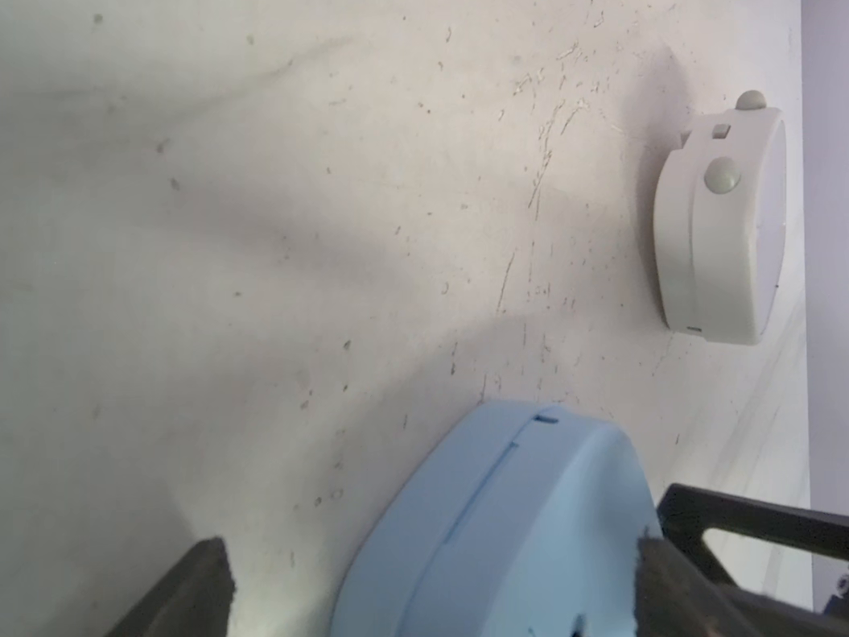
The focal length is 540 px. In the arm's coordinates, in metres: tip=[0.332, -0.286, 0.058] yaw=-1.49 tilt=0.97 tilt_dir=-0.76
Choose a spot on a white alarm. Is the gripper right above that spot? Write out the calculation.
White alarm: pixel (721, 192)
Where the gripper would land: (313, 522)
Offset right in the picture ≈ 0.160 m
Offset up in the picture ≈ 0.090 m
Picture right, in the arm's axes = (cos(yaw), sin(yaw)) = (cos(-1.49), sin(-1.49)) = (0.081, -0.997)
Picture up, in the arm's axes = (-sin(yaw), cos(yaw)) = (0.997, 0.081)
Move = offset right × picture right + offset up × picture up = 0.160 × (0.081, -0.997) + 0.090 × (0.997, 0.081) = (0.103, -0.152) m
Target = tip + move = (0.332, -0.286) + (0.103, -0.152) = (0.435, -0.438) m
Length of the move = √(0.103² + (-0.152)²) = 0.184 m
Lined up (within 0.02 m)? 0.184 ≥ 0.02, so no
